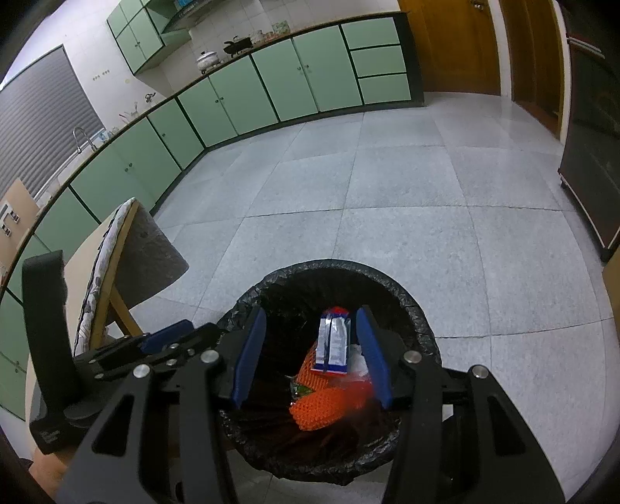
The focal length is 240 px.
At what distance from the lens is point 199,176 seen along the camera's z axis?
69.23 inches

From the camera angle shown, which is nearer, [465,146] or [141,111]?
[465,146]

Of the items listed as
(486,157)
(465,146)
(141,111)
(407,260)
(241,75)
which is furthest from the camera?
(141,111)

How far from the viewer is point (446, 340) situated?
0.494m

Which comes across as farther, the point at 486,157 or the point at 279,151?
the point at 279,151

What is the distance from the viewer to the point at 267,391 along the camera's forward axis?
386 mm

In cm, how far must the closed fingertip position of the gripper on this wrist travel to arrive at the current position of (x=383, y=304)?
24.5

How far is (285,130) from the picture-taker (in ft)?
5.802

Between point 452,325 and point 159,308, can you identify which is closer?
point 452,325

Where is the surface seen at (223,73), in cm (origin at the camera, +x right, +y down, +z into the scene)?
(-74.2, -151.0, 145.7)

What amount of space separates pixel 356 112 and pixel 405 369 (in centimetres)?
190.5

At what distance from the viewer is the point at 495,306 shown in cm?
48.7

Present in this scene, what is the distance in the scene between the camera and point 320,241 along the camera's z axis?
84.2 cm

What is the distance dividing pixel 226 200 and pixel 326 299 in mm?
1084

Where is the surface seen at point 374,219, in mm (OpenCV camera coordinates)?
(222, -126, 828)

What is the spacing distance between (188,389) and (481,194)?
1.004 metres

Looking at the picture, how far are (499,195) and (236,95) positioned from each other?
2.017 metres

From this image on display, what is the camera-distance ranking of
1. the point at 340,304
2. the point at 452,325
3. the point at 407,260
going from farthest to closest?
the point at 407,260, the point at 452,325, the point at 340,304

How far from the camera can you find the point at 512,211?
2.082 ft

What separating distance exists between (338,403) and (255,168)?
142.3cm

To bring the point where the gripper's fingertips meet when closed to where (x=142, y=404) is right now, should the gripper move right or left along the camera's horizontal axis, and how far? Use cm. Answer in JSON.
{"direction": "left", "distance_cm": 5.4}

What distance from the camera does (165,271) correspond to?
58.5 centimetres

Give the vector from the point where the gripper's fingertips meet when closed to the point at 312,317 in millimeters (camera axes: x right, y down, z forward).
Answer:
(-2, 83, 312)

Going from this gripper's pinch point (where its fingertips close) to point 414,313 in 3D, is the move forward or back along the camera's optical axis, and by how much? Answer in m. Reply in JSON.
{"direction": "forward", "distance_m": 0.156}

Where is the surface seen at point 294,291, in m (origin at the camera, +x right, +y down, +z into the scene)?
(-0.031, 0.065, 0.408)

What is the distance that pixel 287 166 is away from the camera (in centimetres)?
130.0

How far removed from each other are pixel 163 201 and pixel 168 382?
7.105 ft
